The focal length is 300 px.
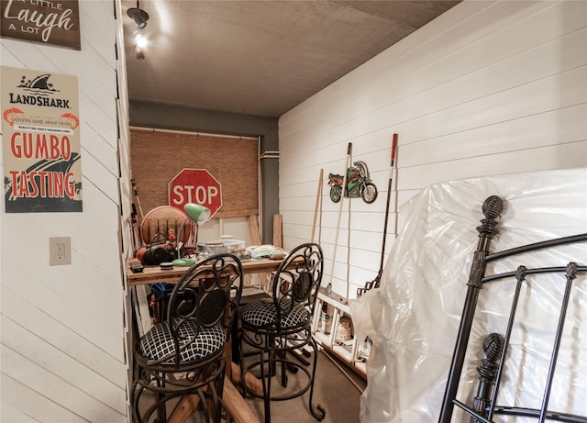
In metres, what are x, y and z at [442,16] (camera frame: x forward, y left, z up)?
(2.06, -1.02, 1.34)

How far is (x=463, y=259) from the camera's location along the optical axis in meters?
1.27

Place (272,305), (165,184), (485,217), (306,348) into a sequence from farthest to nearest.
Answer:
(165,184)
(306,348)
(272,305)
(485,217)

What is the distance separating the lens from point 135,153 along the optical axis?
13.0 feet

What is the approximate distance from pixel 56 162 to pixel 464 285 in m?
1.81

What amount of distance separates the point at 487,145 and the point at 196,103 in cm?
334

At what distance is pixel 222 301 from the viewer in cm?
151

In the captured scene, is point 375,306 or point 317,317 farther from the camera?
point 317,317

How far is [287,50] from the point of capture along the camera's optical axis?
257 cm

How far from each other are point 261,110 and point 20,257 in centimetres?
344

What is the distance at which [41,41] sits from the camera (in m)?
1.26

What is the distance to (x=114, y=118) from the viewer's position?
4.54 ft

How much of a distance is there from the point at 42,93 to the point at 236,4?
1312 millimetres

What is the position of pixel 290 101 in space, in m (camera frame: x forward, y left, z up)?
(3.86, 0.04, 1.41)

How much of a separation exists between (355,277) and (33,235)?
244 cm

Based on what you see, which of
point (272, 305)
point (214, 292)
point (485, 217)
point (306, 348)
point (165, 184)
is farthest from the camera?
point (165, 184)

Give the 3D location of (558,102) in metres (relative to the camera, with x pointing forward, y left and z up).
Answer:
(1.50, -1.32, 0.54)

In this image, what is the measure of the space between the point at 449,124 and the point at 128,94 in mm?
3479

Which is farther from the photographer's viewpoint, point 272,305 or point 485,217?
point 272,305

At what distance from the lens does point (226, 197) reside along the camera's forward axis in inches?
178

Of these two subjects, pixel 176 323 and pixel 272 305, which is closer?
pixel 176 323

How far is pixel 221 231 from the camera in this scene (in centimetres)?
456

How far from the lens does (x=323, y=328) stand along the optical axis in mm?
3047
